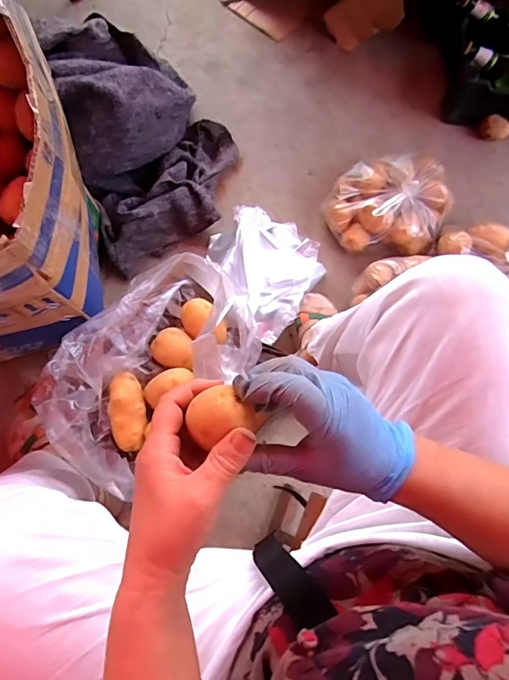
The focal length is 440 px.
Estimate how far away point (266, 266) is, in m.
0.826
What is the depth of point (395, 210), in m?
0.857
